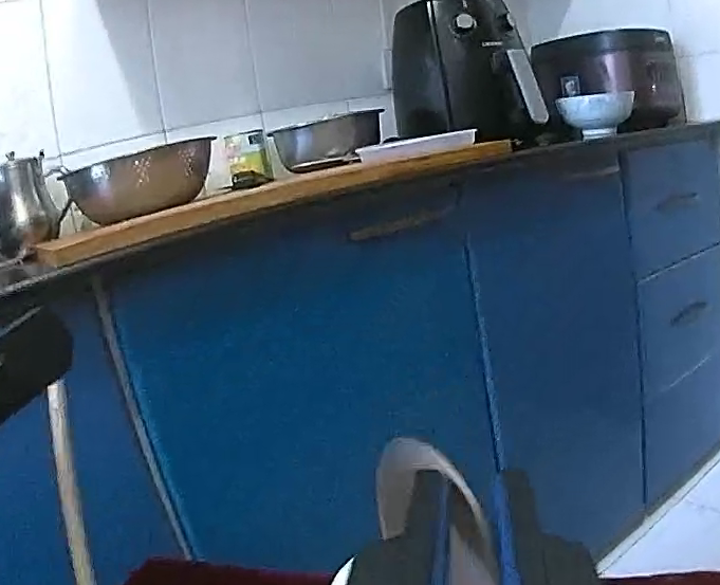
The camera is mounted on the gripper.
Input: Say the depth of the spot at x=421, y=525. In centimetres, please. Leave out the unit.
Output: 10.1
Input: For this image, determine the depth of the spot at x=26, y=22. In centimetres, please. Leave out the unit.
Output: 96.6
Input: Let me know the depth of the spot at x=229, y=215. In centimetres, please. Leave out the unit.
Output: 66.1
Input: For the log: distance between the spot at x=505, y=135 and the spot at x=466, y=408 in centimetres? Leave out the unit.
Output: 51.0
Input: how far away is the spot at x=26, y=22 from the spot at x=421, y=525
In centimetres, please. Leave out the unit.
Output: 117.4
Input: What's the depth of the spot at x=112, y=60 in this frame in centimetres? Leave out the unit.
Output: 106.1
Input: What distance is the spot at x=505, y=135 from the camera at in centimetres? Leave out the unit.
Output: 111.6
Input: depth check: the spot at x=466, y=408 vs the spot at x=409, y=47, which is farther
Output: spot at x=409, y=47
